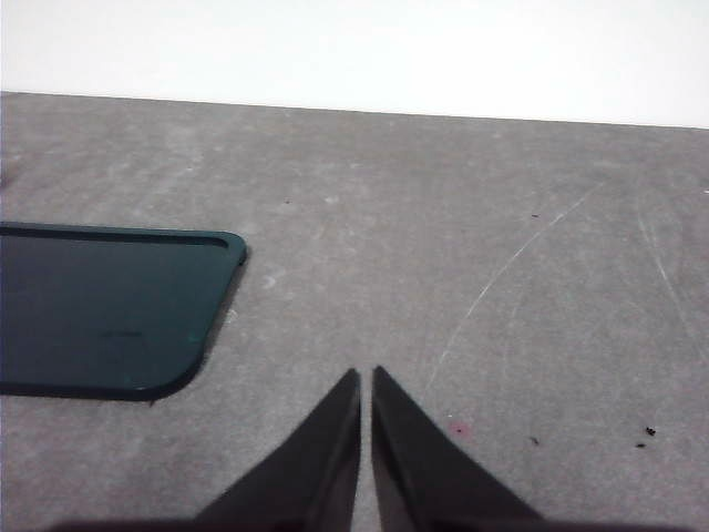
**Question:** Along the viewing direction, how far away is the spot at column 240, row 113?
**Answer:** 65.7 cm.

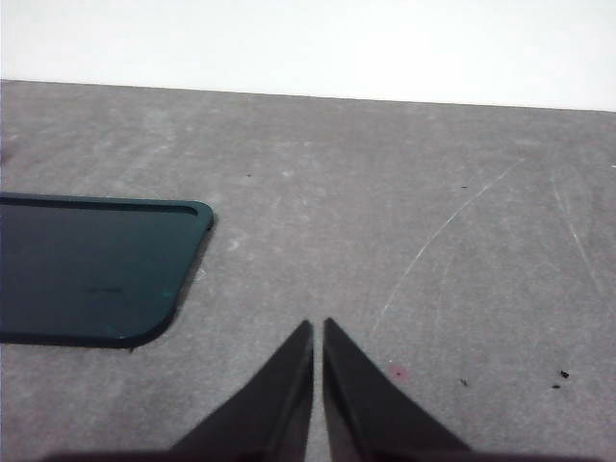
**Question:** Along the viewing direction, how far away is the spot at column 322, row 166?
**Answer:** 48.1 cm.

